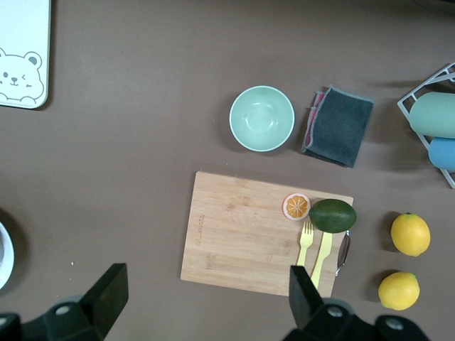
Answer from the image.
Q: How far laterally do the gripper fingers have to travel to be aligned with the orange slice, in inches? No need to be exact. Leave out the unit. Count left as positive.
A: -6
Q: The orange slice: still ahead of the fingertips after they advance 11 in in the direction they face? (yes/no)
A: Yes
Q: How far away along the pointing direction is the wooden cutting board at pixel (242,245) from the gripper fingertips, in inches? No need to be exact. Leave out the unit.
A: 16
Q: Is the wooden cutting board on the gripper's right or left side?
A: right
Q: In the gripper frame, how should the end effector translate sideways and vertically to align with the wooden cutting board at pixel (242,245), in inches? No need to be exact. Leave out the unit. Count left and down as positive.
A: [-2, 6]
